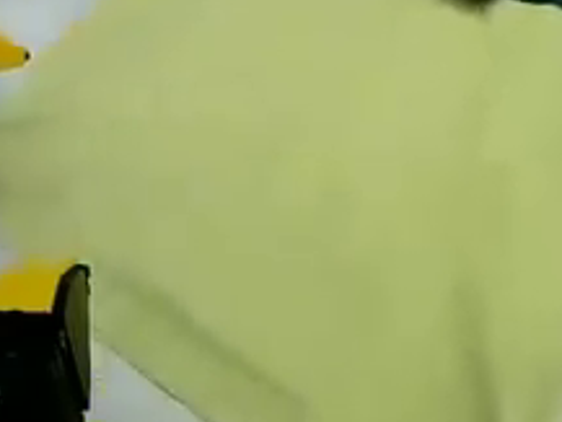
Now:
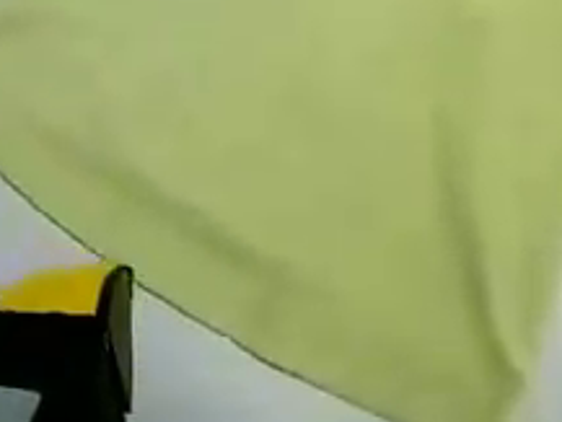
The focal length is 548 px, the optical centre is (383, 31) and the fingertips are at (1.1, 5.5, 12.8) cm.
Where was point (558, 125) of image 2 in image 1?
out of view
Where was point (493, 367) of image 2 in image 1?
out of view
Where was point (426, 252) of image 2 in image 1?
[438, 379]
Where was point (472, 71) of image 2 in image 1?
[492, 214]
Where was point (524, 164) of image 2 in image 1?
[537, 302]
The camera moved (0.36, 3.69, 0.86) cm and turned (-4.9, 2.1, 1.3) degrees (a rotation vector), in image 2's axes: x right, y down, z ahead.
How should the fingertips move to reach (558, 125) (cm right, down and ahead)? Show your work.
In image 1: out of view, so can't triangulate
Estimated depth: about 17.0 cm
Right of the camera: about 5.7 cm
Down from the camera: about 3.1 cm
Offset = (right, down, depth) - fingertips = (5.7, 3.1, 17.0) - (1.1, 5.5, 12.8) = (4.6, -2.4, 4.2) cm
If I closed now, would that point be between the fingertips? no
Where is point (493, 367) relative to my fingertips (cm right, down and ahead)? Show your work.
In image 1: out of view, so can't triangulate
Estimated depth: about 12.5 cm
Right of the camera: about 3.0 cm
Down from the camera: about 9.0 cm
Offset = (right, down, depth) - fingertips = (3.0, 9.0, 12.5) - (1.1, 5.5, 12.8) = (1.9, 3.5, -0.3) cm
If I closed now, would that point be between the fingertips? no
